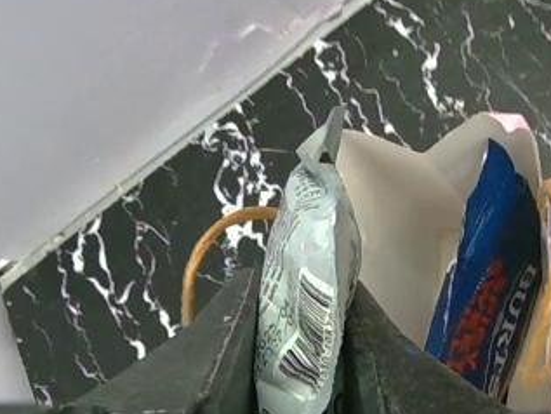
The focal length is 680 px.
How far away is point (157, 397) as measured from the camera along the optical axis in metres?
0.081

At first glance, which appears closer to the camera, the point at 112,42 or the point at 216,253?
the point at 112,42

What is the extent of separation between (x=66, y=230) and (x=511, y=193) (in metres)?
0.451

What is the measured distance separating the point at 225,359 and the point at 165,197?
49.9 cm

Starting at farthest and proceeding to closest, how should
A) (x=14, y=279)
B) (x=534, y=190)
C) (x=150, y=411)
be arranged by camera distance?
1. (x=14, y=279)
2. (x=534, y=190)
3. (x=150, y=411)

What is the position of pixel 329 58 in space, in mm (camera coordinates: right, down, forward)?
(43, -118, 538)

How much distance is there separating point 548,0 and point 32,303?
50.1 centimetres

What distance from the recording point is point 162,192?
588mm

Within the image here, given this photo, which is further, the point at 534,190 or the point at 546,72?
the point at 546,72

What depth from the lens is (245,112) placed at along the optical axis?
565mm

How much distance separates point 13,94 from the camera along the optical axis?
50.1 cm

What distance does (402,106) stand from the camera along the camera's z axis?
499 mm

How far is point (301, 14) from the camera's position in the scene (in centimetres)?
54.8

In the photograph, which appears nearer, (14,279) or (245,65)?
(245,65)

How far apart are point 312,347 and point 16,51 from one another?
425 millimetres

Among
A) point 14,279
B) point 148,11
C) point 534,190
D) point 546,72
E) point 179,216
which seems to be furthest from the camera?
point 14,279

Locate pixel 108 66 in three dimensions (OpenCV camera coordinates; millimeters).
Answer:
(-124, -104, 514)

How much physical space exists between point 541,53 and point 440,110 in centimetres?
7.8

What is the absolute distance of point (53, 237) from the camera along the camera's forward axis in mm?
639

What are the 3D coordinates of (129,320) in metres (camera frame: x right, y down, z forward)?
(-0.121, 0.095, 0.575)

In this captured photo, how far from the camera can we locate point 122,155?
60.0cm

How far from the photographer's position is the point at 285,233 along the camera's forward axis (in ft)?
0.390

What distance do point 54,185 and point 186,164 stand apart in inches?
4.70
